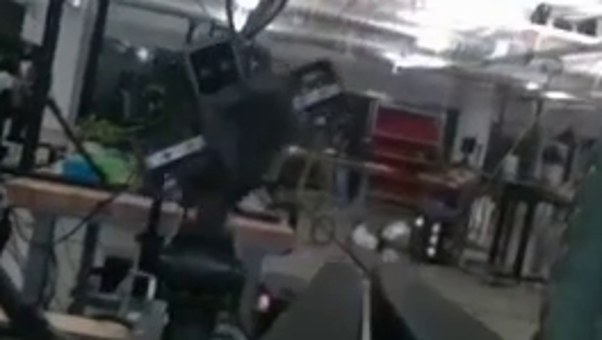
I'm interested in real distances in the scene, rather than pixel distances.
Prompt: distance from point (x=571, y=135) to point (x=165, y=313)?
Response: 182.6 in

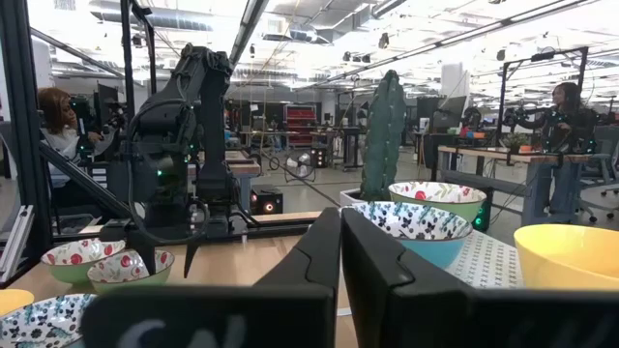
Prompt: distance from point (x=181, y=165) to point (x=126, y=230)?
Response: 4.8 in

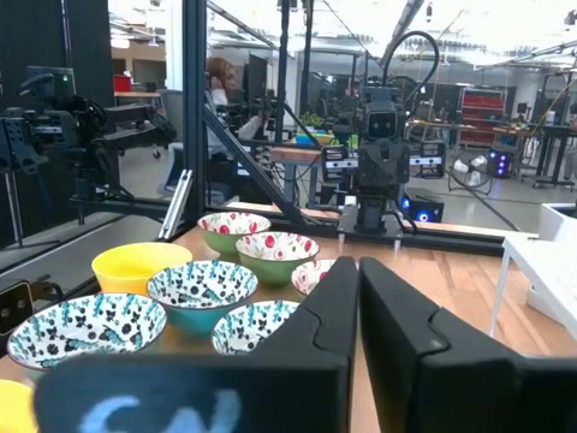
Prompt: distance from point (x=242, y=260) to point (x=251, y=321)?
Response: 7.6 in

